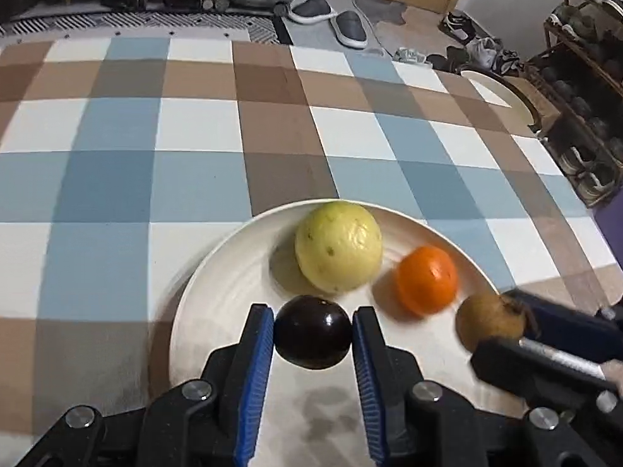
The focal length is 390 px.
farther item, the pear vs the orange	the orange
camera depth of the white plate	20.5 cm
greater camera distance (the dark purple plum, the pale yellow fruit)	the pale yellow fruit
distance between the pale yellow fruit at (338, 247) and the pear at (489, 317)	8.6 cm
